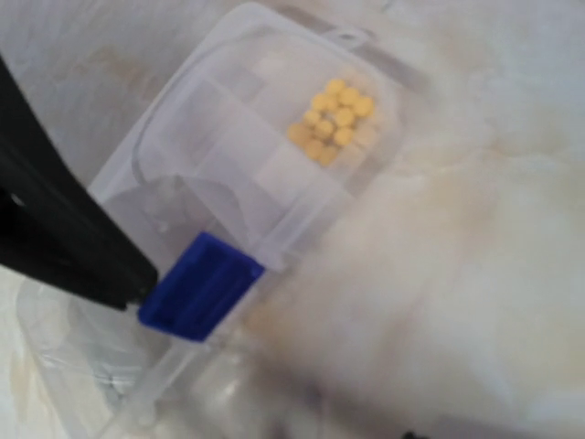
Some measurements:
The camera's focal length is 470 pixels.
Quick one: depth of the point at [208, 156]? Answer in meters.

about 0.149 m

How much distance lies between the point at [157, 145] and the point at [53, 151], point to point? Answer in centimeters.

about 6.6 cm

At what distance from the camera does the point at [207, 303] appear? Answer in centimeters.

about 10.4 cm

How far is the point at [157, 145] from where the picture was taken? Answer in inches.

about 6.3 in

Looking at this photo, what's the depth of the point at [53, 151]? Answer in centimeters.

about 9.6 cm

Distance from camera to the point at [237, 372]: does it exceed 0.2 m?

nope

